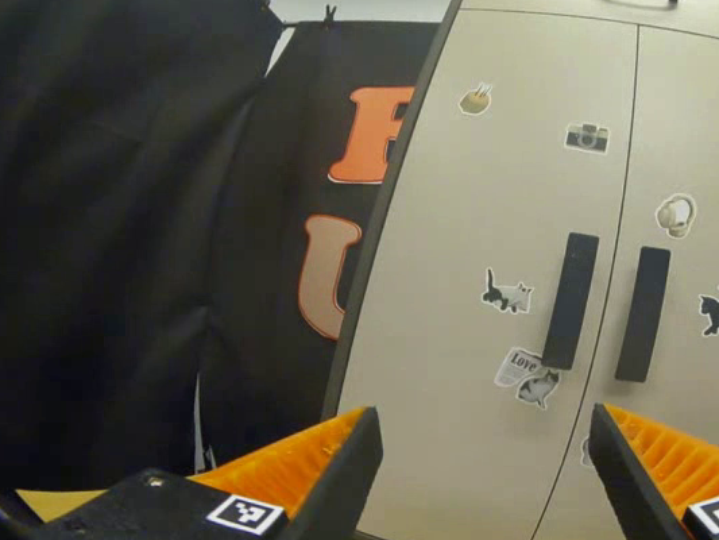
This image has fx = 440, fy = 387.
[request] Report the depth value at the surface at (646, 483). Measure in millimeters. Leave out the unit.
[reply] 82
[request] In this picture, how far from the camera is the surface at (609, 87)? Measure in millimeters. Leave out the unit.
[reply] 303
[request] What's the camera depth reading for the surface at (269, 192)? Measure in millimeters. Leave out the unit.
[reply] 838
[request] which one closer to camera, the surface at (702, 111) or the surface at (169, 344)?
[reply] surface at (702, 111)
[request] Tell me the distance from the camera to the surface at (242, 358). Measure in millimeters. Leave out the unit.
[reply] 823
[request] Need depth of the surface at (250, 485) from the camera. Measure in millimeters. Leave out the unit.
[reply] 102
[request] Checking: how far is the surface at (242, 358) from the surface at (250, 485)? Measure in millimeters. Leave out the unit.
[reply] 761
